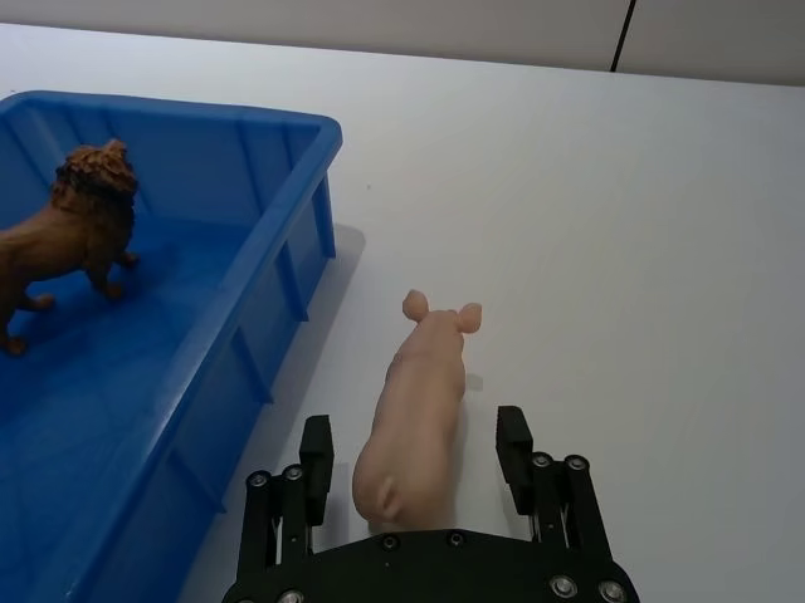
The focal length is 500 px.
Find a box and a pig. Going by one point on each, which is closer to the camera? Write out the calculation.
Box: pixel (271, 327), depth ≈ 20.3 cm
Pig: pixel (421, 378), depth ≈ 16.4 cm
Compare the depths: 16.4 < 20.3
Closer: pig
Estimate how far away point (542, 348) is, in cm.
23.3
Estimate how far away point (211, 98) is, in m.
0.40
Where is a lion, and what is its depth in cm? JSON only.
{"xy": [76, 231], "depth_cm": 21.7}
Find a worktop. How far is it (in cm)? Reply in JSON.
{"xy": [604, 226], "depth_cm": 29.4}
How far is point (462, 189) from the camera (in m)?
0.32
